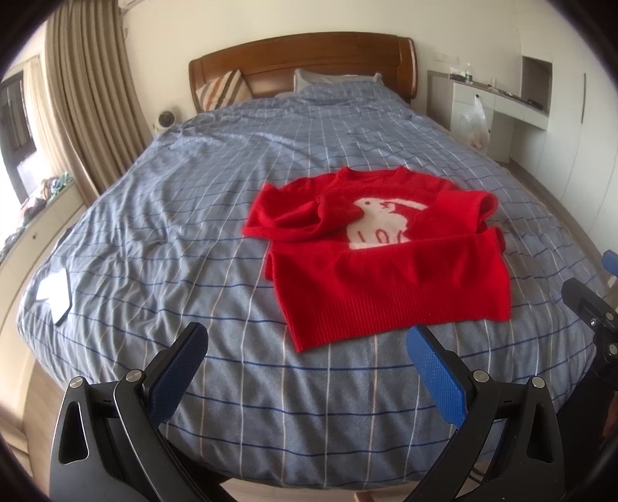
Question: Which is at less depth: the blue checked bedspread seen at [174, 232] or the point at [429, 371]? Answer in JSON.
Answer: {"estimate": "point at [429, 371]"}

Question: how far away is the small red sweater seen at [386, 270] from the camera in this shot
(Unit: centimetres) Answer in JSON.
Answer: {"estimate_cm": 27.3}

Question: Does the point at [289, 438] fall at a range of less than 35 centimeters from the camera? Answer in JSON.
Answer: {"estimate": true}

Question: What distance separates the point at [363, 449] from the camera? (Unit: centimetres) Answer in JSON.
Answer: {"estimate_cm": 18.5}

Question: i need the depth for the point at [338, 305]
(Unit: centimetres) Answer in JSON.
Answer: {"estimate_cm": 26.2}

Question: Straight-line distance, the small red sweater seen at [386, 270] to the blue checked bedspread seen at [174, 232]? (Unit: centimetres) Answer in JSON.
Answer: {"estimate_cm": 39.1}

